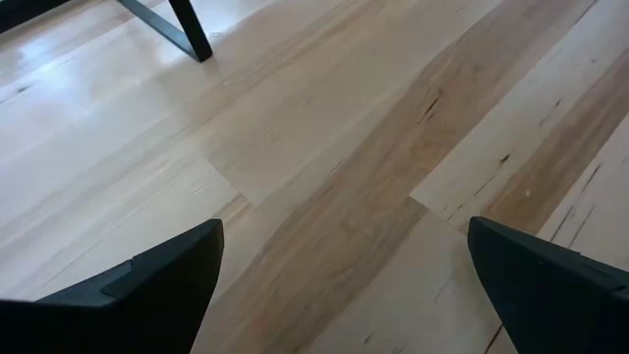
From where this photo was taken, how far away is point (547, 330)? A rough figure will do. 7 cm.
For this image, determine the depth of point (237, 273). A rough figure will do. 13 cm.
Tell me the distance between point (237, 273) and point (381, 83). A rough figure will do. 12 cm.
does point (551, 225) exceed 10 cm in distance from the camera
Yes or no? Yes.
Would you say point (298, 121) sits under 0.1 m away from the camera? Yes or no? No.
